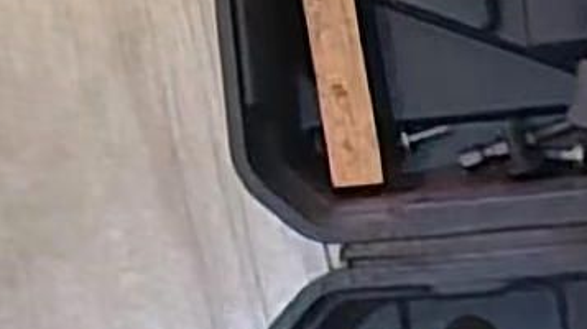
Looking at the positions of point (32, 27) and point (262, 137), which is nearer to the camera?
point (262, 137)

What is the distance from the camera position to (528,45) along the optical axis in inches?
13.95

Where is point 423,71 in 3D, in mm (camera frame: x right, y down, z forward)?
(43, -31, 383)

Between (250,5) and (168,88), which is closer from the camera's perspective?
(250,5)

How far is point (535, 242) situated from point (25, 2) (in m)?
0.20

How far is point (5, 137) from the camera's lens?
43.0cm

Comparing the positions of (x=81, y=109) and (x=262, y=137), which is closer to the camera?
(x=262, y=137)

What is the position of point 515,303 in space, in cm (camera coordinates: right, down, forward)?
(7.2, 4.5, 37.7)

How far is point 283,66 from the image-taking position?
37.0 cm

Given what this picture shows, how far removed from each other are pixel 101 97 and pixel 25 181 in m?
0.04

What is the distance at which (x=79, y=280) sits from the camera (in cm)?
42.1

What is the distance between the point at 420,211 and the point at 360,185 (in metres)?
0.03

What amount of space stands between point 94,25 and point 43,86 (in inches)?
1.13

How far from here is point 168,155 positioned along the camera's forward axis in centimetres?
41.1

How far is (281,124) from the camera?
367 mm

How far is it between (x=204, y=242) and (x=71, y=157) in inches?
2.27

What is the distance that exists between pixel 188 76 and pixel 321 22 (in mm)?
61

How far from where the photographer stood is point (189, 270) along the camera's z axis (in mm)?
410

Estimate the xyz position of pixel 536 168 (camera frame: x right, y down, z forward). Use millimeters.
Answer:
(77, 1, 366)

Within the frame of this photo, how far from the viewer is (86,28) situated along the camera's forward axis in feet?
1.37

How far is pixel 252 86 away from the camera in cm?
35.8
